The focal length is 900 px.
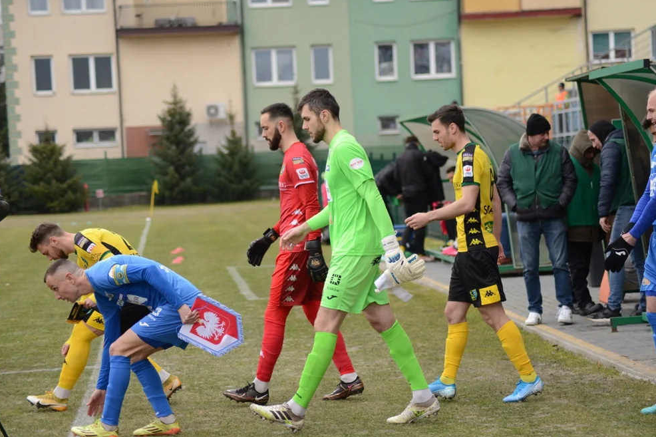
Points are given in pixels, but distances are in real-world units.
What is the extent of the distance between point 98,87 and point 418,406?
38123 mm

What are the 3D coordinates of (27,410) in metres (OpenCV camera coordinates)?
(-2.17, 1.39, 6.54)

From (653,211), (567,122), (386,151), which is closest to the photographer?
(653,211)

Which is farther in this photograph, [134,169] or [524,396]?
[134,169]

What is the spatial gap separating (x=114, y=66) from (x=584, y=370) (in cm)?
3691

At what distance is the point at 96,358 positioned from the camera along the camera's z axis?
8.52 metres

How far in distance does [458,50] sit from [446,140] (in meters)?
36.2

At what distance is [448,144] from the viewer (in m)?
6.47

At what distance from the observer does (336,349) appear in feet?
22.2

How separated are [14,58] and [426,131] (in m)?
28.6

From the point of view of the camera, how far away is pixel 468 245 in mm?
6416

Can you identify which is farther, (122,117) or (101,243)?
(122,117)

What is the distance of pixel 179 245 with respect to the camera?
67.5ft

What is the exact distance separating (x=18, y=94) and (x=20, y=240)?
65.5 ft

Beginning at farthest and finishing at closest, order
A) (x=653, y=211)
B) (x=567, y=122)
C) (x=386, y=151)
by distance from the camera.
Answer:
(x=386, y=151), (x=567, y=122), (x=653, y=211)

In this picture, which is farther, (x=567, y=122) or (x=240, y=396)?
(x=567, y=122)

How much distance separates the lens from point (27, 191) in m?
37.6

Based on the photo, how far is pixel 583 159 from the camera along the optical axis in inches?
397

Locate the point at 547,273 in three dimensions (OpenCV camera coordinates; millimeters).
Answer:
(3221, 802, 13179)

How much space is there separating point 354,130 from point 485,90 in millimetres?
6334

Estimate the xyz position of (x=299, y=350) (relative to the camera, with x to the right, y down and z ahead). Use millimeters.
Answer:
(-269, 1259, 8571)

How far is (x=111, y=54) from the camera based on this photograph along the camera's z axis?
4119cm

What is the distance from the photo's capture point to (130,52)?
135ft
